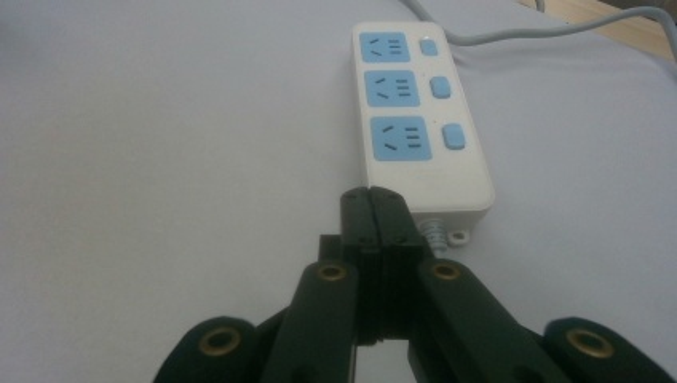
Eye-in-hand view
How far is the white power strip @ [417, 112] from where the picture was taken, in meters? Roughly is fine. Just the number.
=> 0.22
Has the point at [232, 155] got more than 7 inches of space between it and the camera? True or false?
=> true
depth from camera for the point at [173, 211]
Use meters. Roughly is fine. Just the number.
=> 0.21
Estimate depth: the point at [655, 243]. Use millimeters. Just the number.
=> 214
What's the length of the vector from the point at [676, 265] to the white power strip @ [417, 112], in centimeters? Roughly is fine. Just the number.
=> 18
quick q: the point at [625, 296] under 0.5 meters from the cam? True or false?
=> true
